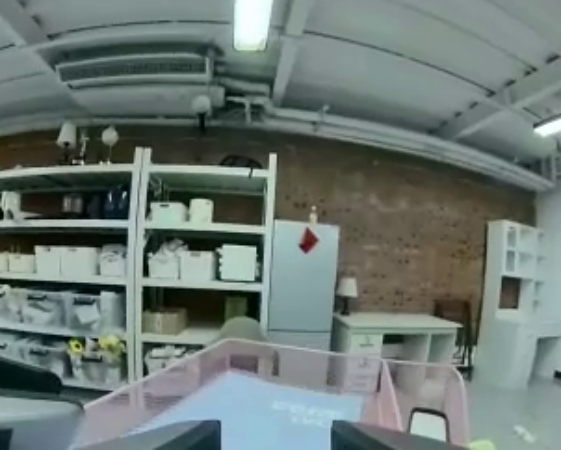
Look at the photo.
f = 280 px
Which is nearer to us in this shot, the spot at pixel x=502, y=209 or the spot at pixel x=405, y=339?
Answer: The spot at pixel x=405, y=339 is closest.
Which is nearer to us in this shot, the spot at pixel x=353, y=196 or the spot at pixel x=58, y=71?
Answer: The spot at pixel x=58, y=71 is closest.
Which is nearer to us in this shot, the spot at pixel x=281, y=153 or the spot at pixel x=21, y=324?
Answer: The spot at pixel x=21, y=324 is closest.
how far apart the spot at pixel x=353, y=196 and the spot at pixel x=409, y=244
Answer in metres.
Answer: Just about 0.79 m.
Depth of the spot at pixel x=409, y=244 from the viewer, in metres?
Answer: Looks like 2.86 m.
I need the actual distance from the spot at pixel x=405, y=339 to the spot at pixel x=502, y=209, not the on-screen one. Answer in metres.
Answer: It's about 2.13 m.
